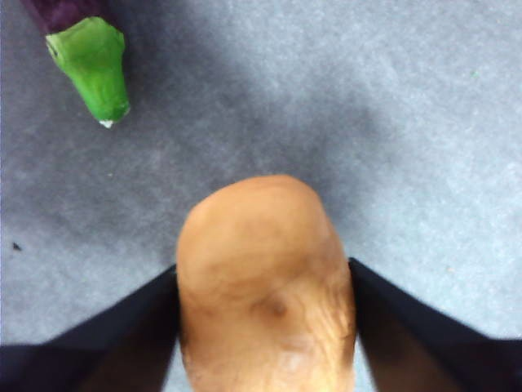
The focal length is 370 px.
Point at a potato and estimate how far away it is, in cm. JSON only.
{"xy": [265, 283], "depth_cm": 9.3}
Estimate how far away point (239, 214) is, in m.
0.10
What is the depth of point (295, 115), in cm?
14.2
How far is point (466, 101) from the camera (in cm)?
14.5
